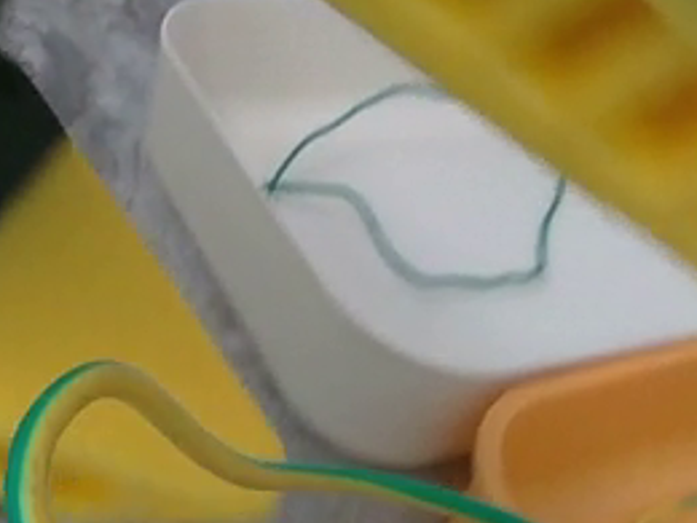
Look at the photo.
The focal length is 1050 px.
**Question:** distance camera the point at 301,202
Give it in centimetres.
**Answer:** Approx. 55.3 centimeters

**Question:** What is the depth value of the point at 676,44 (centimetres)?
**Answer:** Approx. 8.2 centimeters

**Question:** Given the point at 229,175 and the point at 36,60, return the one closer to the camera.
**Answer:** The point at 229,175

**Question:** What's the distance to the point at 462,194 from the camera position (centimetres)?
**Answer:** Approx. 61.3 centimeters

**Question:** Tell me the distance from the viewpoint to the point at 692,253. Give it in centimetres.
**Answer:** Approx. 9.8 centimeters

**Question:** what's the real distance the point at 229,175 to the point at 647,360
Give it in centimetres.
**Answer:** Approx. 18.4 centimeters

